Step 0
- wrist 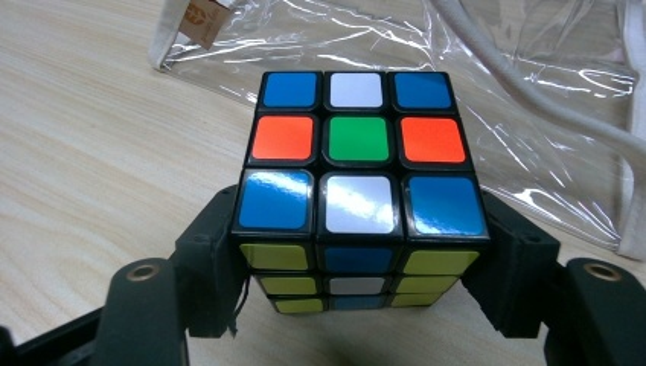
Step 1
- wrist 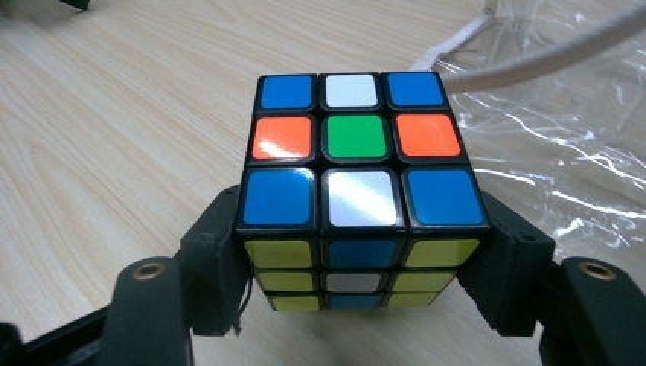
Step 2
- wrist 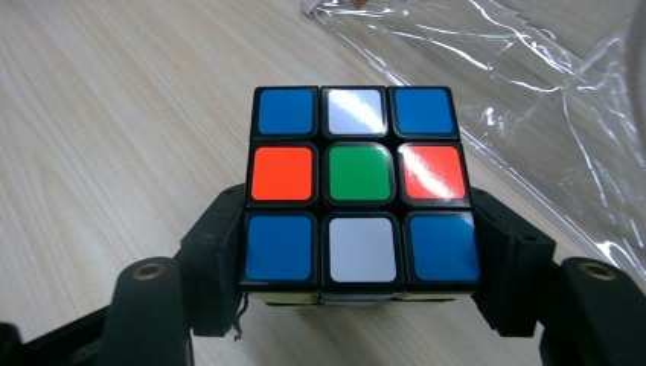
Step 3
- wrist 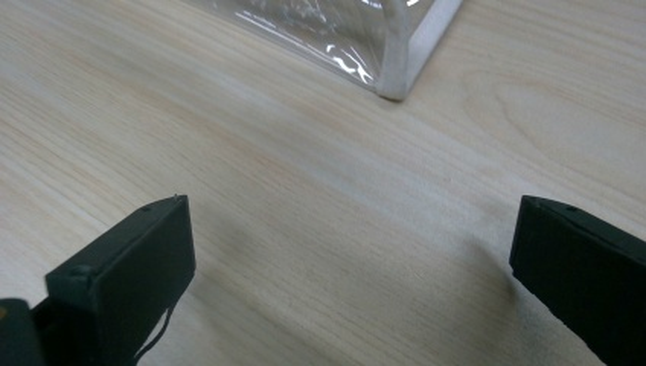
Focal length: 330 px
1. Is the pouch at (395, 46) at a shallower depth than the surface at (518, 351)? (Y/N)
N
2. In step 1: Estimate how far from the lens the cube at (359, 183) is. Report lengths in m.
0.072 meters
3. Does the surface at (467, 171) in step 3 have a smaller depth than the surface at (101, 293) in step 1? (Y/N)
Y
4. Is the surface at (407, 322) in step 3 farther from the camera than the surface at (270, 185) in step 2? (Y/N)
Y
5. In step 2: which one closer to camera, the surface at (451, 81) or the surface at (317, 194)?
the surface at (317, 194)
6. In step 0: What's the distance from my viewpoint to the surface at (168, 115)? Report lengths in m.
0.172 meters
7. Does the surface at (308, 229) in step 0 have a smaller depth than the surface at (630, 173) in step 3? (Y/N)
Y
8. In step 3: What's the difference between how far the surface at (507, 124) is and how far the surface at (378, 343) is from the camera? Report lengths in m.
0.029 meters
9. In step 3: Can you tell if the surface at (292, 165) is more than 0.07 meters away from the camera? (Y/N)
Y
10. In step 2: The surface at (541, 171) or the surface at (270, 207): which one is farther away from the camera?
the surface at (541, 171)
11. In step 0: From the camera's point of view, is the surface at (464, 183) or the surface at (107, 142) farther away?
the surface at (107, 142)
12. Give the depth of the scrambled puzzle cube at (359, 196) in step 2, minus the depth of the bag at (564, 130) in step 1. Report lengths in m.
-0.119 meters
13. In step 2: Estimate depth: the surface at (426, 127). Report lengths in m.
0.077 meters
